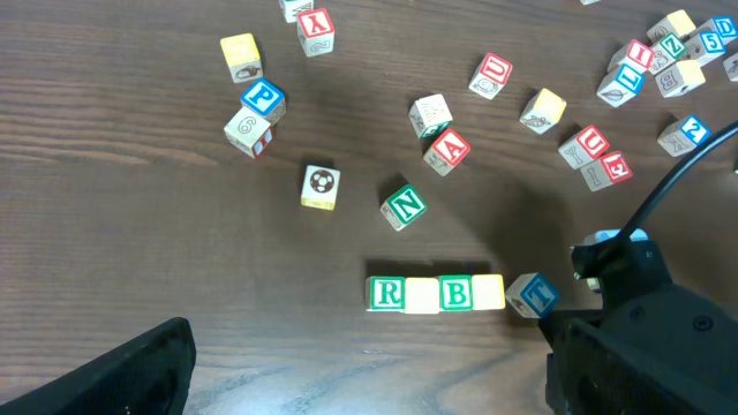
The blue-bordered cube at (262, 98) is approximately 37 mm in width.
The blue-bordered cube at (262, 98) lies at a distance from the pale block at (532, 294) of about 298 mm.
